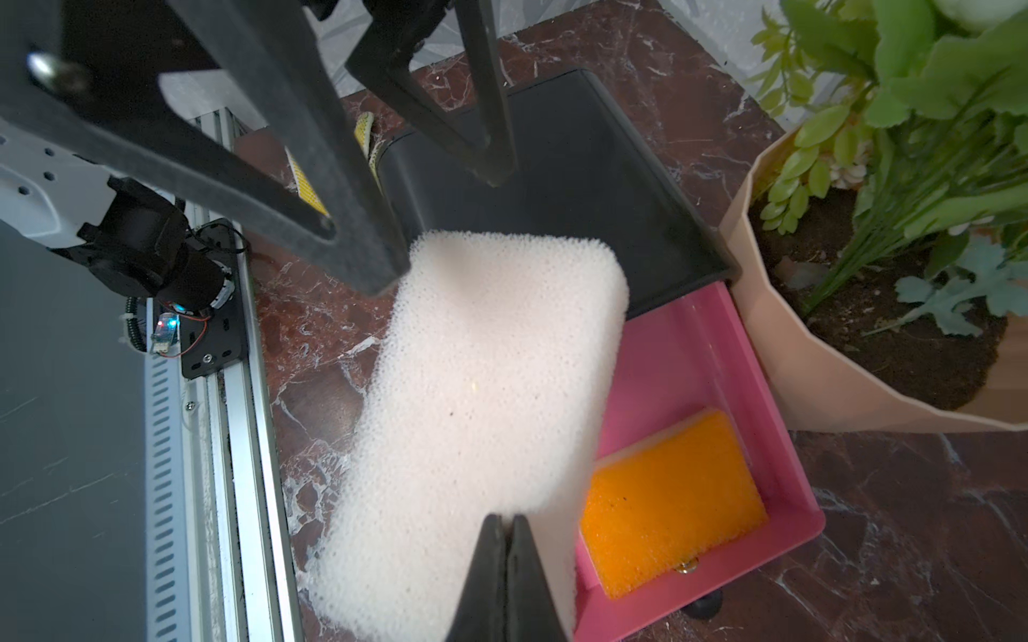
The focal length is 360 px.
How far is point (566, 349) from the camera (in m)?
0.104
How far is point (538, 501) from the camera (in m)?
0.092
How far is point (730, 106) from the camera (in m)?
0.492
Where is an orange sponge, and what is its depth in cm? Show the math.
Position in the image: (672, 500)
Edge pixels: (584, 541), (745, 463)
Apparent span = √((745 − 584)² + (541 − 463)²) = 179 px
True span ≈ 11.3 cm
Depth = focal length × true span / apparent span = 360 × 11.3 / 179 = 22.7 cm
